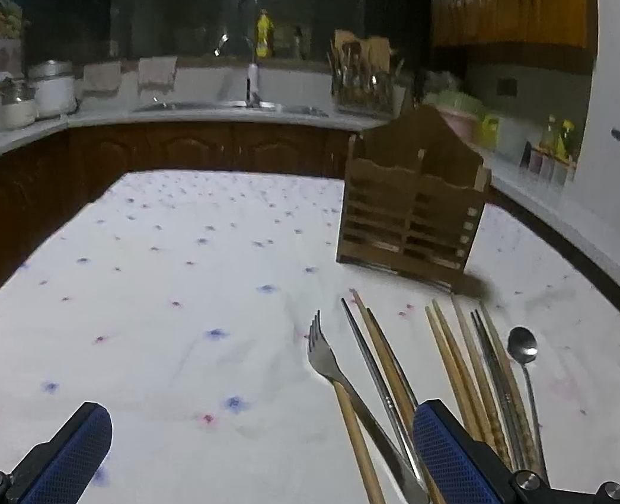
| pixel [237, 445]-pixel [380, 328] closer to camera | pixel [237, 445] |
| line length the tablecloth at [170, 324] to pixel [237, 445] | 0.12 m |
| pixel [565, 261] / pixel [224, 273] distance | 0.55 m |
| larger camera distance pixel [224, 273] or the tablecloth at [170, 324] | pixel [224, 273] |
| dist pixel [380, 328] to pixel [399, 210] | 0.13 m |
